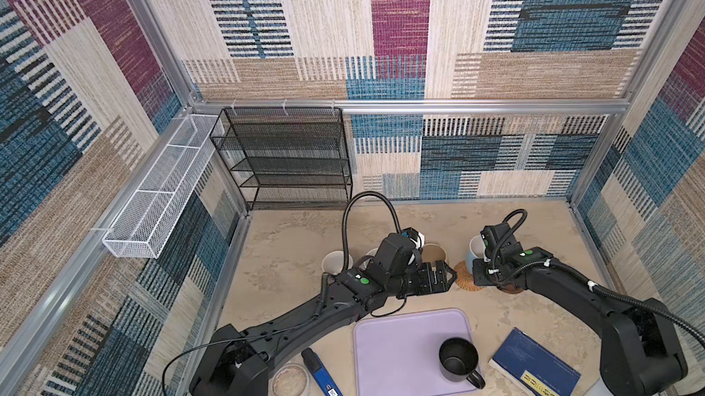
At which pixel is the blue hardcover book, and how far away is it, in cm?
(525, 363), 85.9 cm
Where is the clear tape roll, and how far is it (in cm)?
(290, 381), 85.0 cm
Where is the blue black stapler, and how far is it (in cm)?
(332, 387), 80.0 cm
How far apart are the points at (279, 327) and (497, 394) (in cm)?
58.7
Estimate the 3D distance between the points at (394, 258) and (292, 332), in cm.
21.6
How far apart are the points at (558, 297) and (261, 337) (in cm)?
47.5
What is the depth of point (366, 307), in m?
0.59
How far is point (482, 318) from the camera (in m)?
0.95
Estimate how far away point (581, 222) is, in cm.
122.6
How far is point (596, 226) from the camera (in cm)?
114.5
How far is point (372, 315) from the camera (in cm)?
69.2
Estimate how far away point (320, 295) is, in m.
0.56
